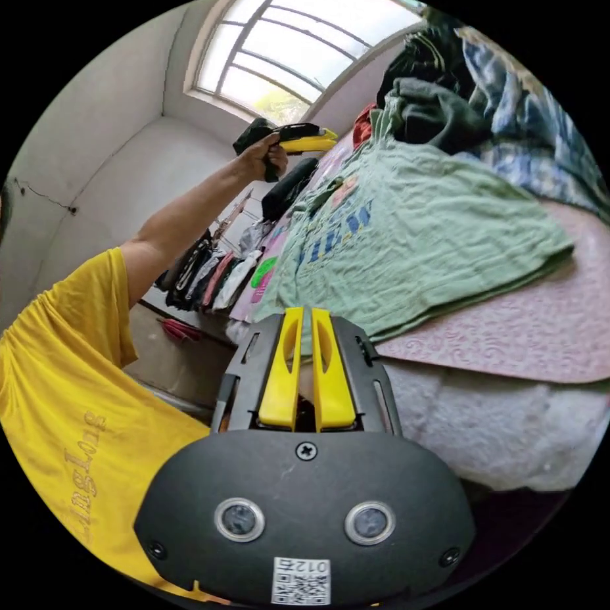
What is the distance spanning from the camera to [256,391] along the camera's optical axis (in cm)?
6.5

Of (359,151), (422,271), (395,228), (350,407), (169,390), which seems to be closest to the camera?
(350,407)

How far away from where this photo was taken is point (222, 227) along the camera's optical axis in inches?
70.22

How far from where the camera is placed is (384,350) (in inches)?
6.79

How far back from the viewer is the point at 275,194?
4.793 ft

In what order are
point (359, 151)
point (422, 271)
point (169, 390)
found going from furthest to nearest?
point (169, 390), point (359, 151), point (422, 271)

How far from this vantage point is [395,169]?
0.32 m

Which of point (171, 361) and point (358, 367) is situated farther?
point (171, 361)

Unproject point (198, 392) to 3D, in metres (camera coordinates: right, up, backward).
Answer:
(-1.697, -1.389, -2.449)

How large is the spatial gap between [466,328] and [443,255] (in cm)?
8.6

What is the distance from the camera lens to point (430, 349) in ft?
0.44

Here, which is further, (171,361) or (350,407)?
(171,361)

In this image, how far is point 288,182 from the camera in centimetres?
149.5

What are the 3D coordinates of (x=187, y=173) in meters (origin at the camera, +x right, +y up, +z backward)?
(-1.909, 2.151, -2.169)

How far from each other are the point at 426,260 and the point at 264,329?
7.42 inches

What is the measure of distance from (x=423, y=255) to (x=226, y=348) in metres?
2.97

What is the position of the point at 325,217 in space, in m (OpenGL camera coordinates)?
(0.064, 0.276, -0.539)

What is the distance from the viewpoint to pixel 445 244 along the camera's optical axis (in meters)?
0.16

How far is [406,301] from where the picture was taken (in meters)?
0.18

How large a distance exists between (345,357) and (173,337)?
9.726 ft

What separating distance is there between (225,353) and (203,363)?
15.08 inches

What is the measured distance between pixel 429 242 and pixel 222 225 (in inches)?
81.17

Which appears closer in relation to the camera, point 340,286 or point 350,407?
point 350,407
